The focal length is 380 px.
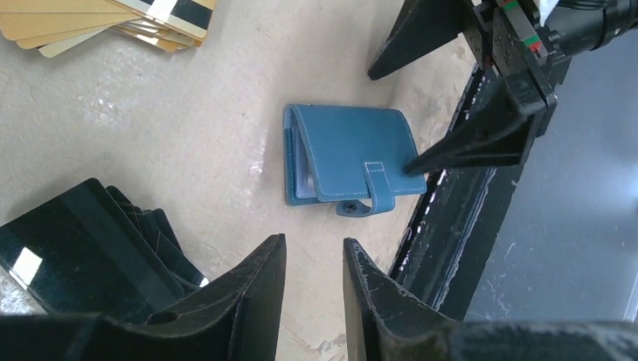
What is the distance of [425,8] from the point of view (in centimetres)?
25.3

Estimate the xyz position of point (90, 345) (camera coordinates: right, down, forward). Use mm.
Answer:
(-20, 14, 33)

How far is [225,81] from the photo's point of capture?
0.259 meters

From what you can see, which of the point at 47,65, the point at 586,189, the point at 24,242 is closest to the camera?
the point at 24,242

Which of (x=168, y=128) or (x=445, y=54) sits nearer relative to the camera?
(x=168, y=128)

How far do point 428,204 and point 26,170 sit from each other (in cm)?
30.7

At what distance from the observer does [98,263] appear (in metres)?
0.203

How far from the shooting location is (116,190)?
21.0cm

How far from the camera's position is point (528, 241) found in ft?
1.444

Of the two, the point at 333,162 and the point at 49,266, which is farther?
the point at 333,162

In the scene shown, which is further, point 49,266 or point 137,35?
point 137,35

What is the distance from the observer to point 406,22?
0.263 metres

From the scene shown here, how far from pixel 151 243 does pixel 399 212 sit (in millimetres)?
214

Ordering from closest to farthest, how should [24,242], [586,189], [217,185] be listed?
1. [24,242]
2. [217,185]
3. [586,189]

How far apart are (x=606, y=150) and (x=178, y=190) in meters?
0.577

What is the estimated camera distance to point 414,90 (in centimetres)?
34.4

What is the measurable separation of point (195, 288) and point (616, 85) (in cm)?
61.4

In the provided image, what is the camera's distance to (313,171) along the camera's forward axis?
0.249 meters

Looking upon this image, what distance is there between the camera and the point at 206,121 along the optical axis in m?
0.255

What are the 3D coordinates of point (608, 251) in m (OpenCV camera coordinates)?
(0.440, 0.107, 0.546)

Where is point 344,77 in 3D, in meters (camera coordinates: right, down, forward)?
(0.021, -0.084, 0.306)

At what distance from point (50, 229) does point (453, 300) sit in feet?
1.143
